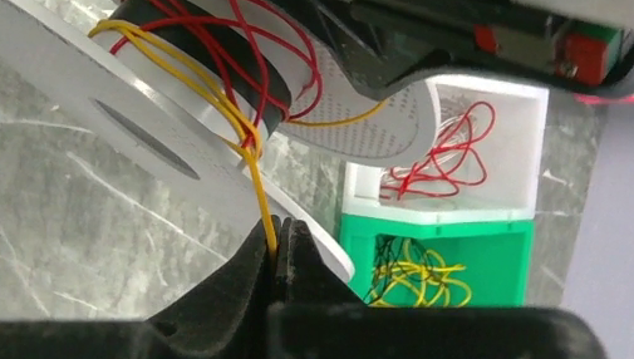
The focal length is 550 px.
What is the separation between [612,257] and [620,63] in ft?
2.184

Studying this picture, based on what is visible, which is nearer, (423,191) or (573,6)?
(573,6)

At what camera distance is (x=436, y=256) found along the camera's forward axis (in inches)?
21.49

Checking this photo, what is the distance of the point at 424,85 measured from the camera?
18.2 cm

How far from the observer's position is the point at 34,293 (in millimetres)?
355

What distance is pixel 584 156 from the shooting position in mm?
677

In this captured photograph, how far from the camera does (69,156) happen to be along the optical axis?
0.355m

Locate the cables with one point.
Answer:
[261, 192]

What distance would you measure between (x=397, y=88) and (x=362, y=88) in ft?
0.068

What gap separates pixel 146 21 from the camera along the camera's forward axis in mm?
194

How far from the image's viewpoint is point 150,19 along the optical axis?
0.641 ft

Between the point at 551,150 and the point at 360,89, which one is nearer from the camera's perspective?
the point at 360,89

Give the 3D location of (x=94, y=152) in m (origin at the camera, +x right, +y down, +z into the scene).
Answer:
(-0.150, -0.018, 0.363)

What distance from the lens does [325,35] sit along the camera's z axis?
17.3cm

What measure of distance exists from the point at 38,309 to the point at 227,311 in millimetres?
328

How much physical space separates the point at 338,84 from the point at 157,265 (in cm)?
24.5

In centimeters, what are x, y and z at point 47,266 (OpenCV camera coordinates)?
(-17.9, 5.8, 35.7)

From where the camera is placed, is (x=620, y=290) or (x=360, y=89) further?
(x=620, y=290)
